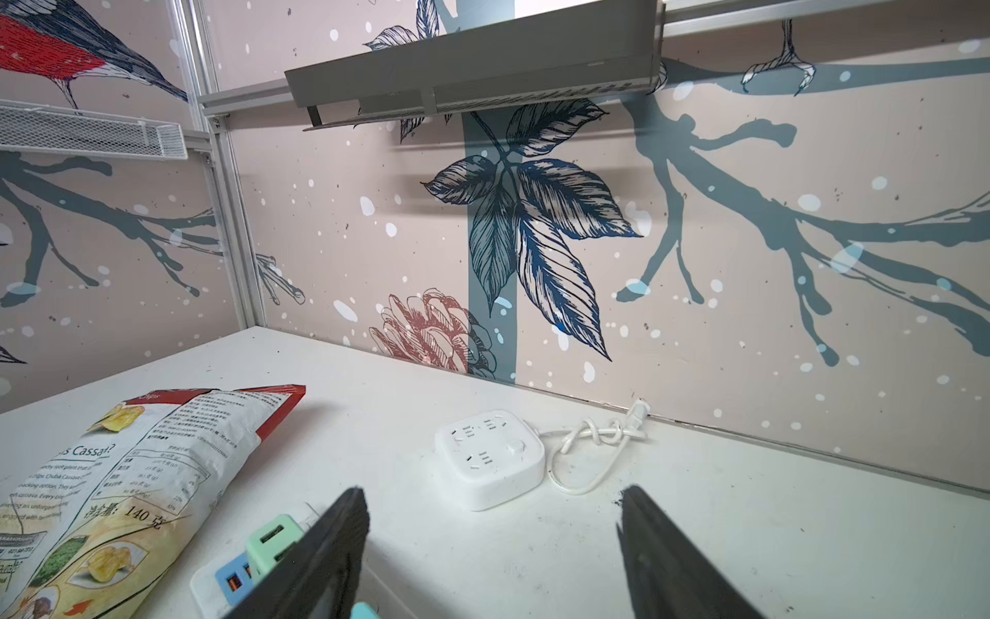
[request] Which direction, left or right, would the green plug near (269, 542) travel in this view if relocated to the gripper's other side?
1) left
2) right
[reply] 2) right
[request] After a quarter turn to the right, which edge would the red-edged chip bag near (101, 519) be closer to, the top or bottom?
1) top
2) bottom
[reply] 1) top
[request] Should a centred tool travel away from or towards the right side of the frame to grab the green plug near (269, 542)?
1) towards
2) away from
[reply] 2) away from
